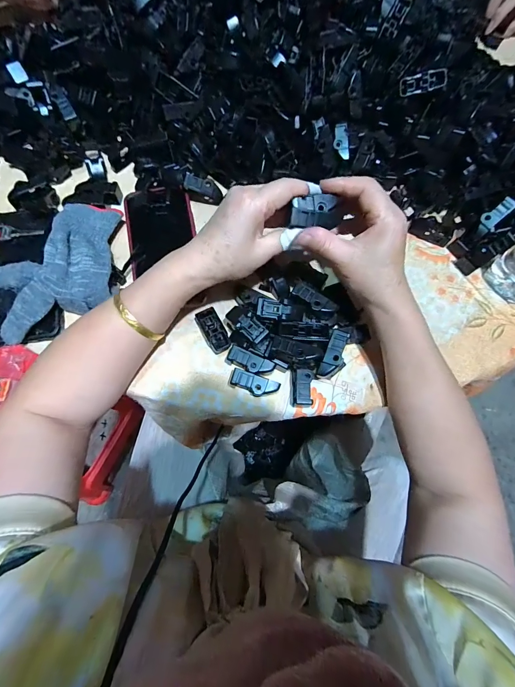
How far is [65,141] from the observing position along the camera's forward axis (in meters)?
0.402

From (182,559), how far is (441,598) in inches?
8.42

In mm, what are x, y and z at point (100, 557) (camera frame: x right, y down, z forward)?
(-109, 150, 216)

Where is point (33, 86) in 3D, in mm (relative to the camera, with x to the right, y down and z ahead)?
(-269, -307, 391)

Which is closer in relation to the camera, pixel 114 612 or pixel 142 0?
pixel 114 612

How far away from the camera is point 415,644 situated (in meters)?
0.210

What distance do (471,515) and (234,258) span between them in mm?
307

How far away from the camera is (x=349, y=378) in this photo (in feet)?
1.128

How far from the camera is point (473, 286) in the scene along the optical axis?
1.281 feet

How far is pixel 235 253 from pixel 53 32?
39.4cm

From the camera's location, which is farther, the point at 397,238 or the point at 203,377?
the point at 203,377

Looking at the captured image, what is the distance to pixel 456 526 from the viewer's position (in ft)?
0.923

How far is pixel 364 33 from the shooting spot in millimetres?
384

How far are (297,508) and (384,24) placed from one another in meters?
0.676

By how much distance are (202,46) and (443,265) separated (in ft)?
1.255

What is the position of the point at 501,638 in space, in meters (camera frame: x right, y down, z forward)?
(0.161, 0.196, 0.208)

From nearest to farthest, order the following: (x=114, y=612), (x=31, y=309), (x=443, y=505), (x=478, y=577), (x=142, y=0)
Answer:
(x=114, y=612) < (x=478, y=577) < (x=443, y=505) < (x=31, y=309) < (x=142, y=0)

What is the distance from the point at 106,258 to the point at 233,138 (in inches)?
8.10

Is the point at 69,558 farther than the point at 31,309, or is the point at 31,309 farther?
the point at 31,309

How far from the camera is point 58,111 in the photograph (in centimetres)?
39.3

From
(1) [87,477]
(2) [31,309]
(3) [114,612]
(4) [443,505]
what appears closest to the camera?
(3) [114,612]

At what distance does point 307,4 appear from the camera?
37.0cm

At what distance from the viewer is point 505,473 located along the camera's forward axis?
113.4 centimetres
